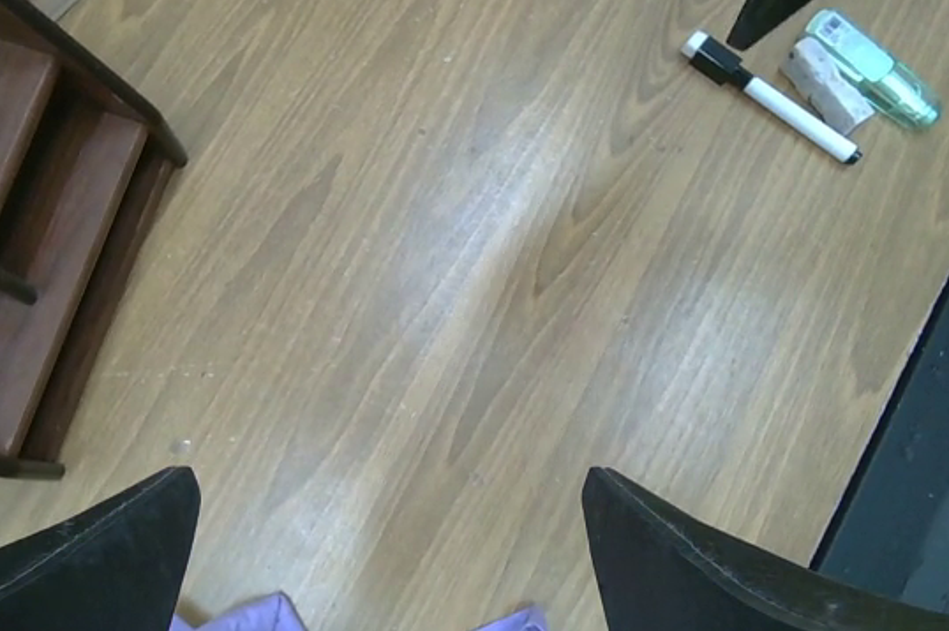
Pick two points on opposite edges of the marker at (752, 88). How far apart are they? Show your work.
Real size ≈ 10.9 cm
Endpoints: (688, 41), (851, 162)
Size in pixels = √((851 - 688)² + (162 - 41)²) = 203 px
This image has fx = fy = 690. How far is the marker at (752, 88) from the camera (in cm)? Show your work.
Depth = focal length · real size / size in pixels = 690 · 10.9 / 203 = 37.0 cm
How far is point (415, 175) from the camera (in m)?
0.373
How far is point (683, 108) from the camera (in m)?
0.378
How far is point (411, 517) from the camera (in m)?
0.346
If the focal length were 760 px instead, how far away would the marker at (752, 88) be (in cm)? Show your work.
Depth = focal length · real size / size in pixels = 760 · 10.9 / 203 = 40.8 cm
